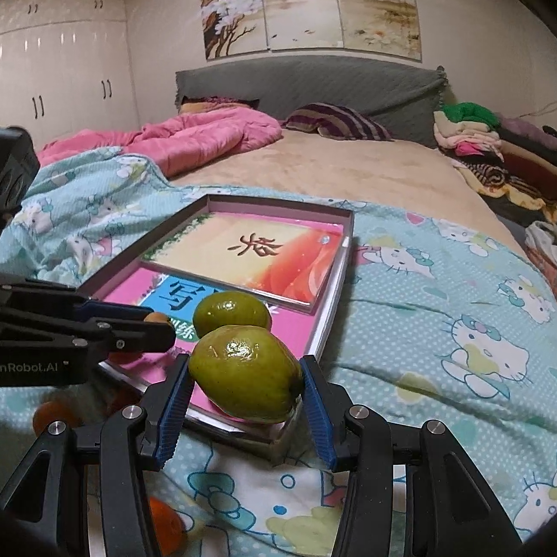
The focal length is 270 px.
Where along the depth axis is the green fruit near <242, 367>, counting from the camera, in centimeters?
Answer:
around 9.5 centimeters
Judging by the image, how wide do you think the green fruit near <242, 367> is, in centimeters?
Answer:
around 4.7 centimeters
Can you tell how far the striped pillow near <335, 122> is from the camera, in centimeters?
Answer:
around 113.3 centimeters
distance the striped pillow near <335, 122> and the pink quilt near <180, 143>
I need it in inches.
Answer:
around 37.0 inches
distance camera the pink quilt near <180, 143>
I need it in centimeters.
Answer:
around 64.2 centimeters
